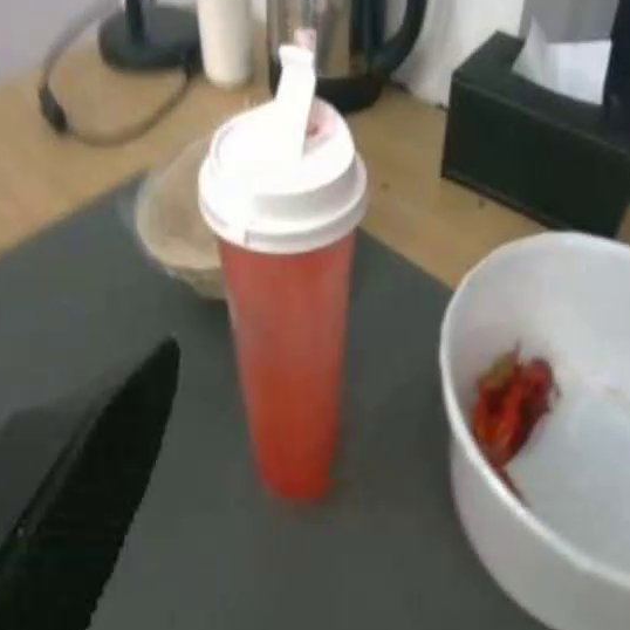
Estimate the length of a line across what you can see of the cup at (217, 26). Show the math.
Physical size: about 6.7 cm
Edges: (199, 28), (252, 23)
Apparent size = sqrt((252 - 199)^2 + (28 - 23)^2) = 53 px
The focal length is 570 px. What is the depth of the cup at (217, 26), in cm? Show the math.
Distance = focal length * physical size / apparent size = 570 * 6.7 / 53 = 72.1 cm
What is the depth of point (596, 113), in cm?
58.6
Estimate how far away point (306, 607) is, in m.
0.362
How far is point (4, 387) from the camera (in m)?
0.446
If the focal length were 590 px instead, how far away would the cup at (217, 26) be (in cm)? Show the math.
Distance = focal length * physical size / apparent size = 590 * 6.7 / 53 = 74.6 cm
